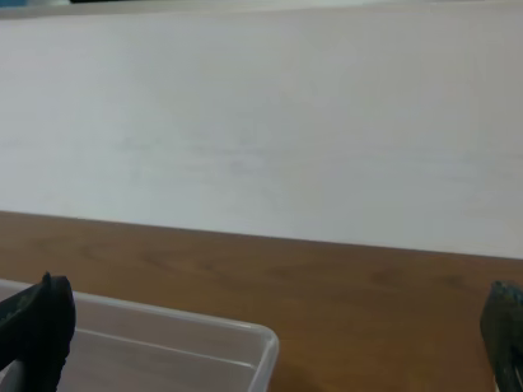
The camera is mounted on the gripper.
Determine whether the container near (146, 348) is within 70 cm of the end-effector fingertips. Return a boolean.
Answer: true
